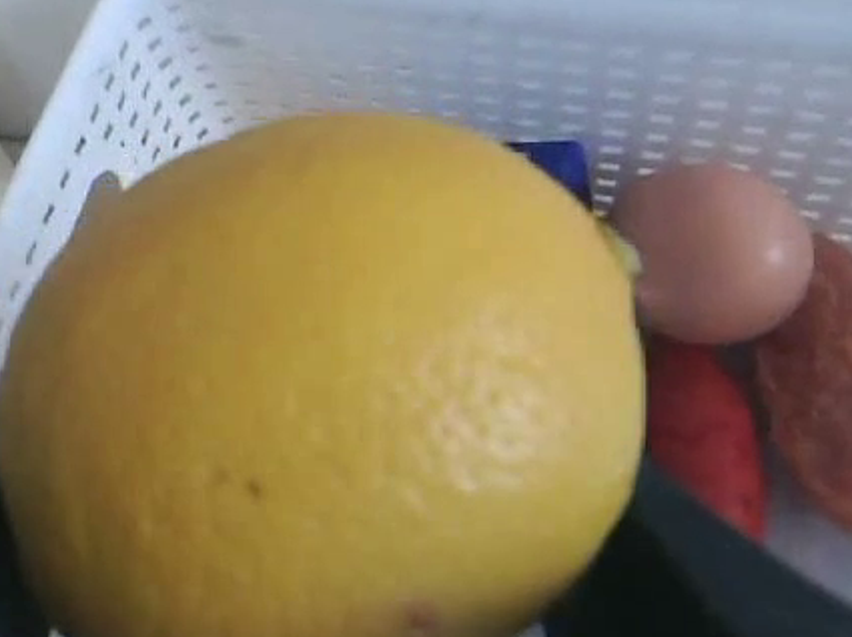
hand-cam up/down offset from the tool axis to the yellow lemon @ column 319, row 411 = Up 33 mm
